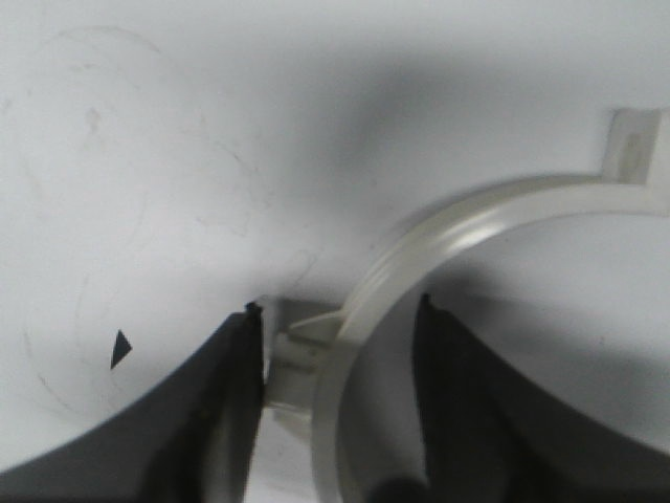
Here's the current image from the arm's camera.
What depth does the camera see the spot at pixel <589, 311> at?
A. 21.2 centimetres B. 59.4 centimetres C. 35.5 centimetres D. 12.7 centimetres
D
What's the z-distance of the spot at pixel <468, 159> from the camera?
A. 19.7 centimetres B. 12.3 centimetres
B
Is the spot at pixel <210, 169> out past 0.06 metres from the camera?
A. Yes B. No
A
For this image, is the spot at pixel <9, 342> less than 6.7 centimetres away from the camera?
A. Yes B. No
B
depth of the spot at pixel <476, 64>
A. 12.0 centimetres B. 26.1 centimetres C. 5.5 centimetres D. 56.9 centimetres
A
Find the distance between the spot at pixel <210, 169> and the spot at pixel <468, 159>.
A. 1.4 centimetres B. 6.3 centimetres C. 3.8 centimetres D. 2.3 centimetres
B
